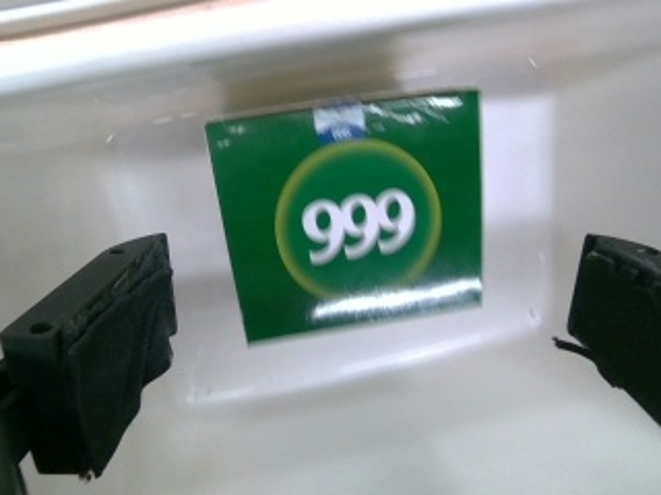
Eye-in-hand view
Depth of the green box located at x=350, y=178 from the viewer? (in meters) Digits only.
0.139
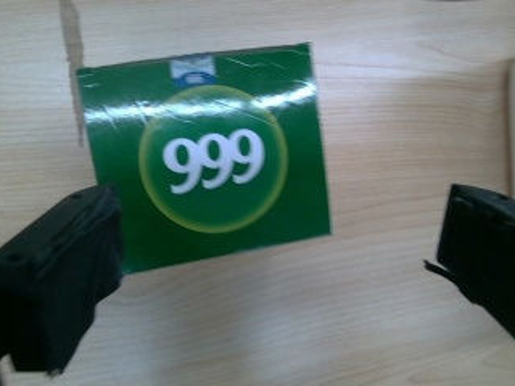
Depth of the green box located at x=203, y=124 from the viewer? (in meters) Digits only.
0.128
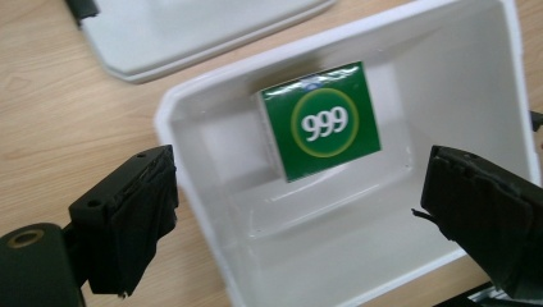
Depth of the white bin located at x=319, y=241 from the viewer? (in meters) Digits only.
0.293
